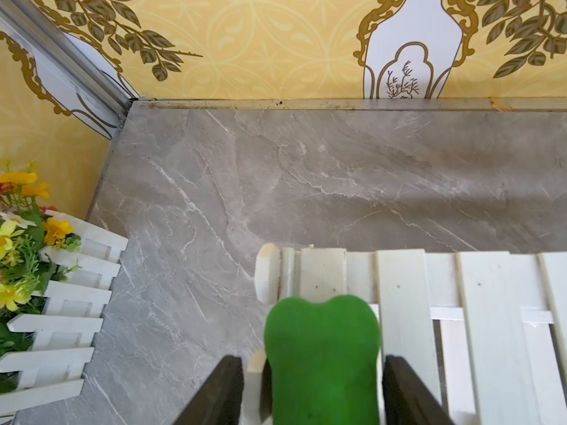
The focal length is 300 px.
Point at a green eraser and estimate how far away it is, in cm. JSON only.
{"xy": [324, 384], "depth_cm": 8.8}
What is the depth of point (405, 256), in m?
0.123
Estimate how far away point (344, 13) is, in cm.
38.1
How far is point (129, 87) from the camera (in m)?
0.558
